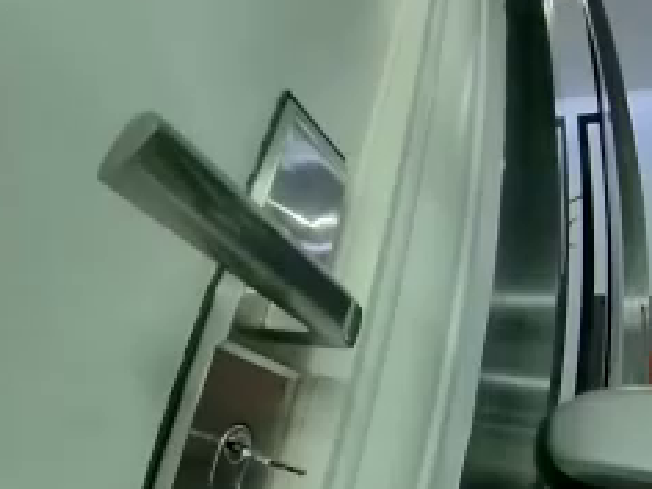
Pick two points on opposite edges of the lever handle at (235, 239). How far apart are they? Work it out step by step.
Actual size ≈ 2.3 cm
Opposite edges: (216, 262), (261, 210)
Apparent size = √((261 − 216)² + (262 − 210)²) = 69 px
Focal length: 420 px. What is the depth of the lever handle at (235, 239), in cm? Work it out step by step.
Distance = focal length × actual size / apparent size = 420 × 2.3 / 69 = 14.0 cm
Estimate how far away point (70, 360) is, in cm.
15.0
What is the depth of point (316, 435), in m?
0.234
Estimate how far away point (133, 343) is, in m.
0.170
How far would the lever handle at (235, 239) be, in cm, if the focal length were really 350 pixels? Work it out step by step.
Distance = focal length × actual size / apparent size = 350 × 2.3 / 69 = 11.7 cm
